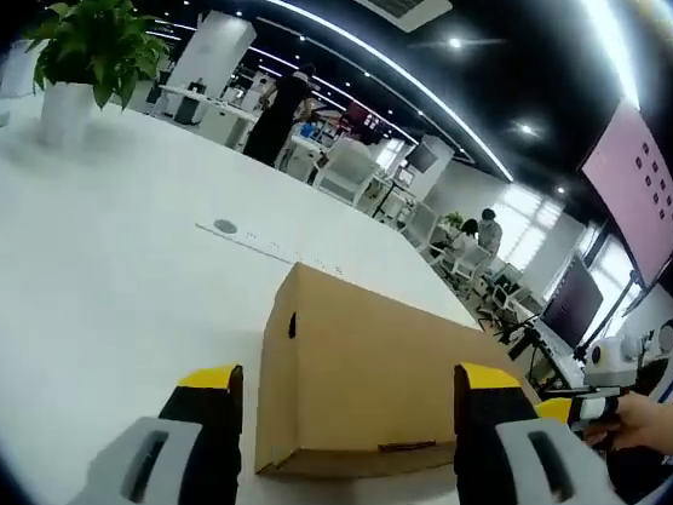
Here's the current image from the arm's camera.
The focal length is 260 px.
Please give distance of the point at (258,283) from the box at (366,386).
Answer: 0.22 m
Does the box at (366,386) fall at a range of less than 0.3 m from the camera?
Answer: yes
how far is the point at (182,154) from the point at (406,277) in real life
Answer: 0.67 m
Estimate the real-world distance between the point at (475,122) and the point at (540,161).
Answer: 1.38 m
